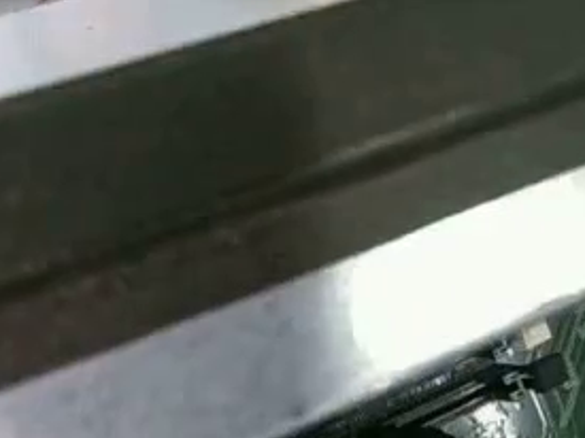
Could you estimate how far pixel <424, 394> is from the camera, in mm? 194
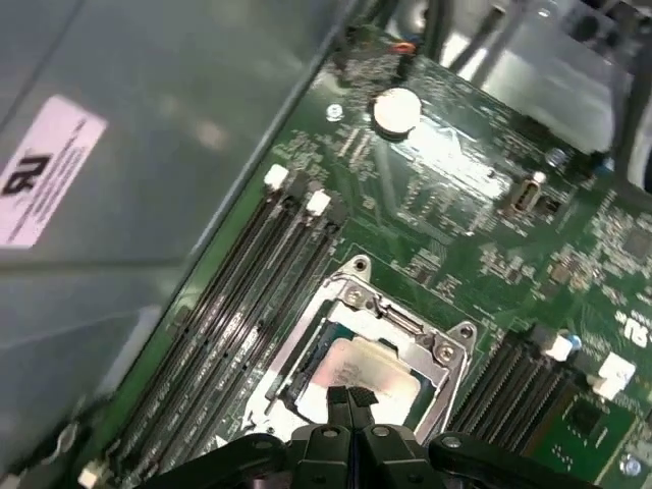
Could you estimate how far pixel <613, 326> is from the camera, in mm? 179
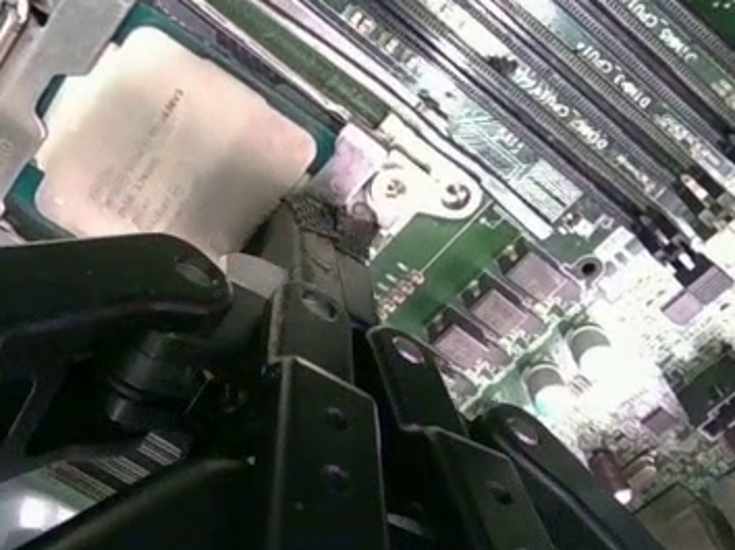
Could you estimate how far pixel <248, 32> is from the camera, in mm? 141
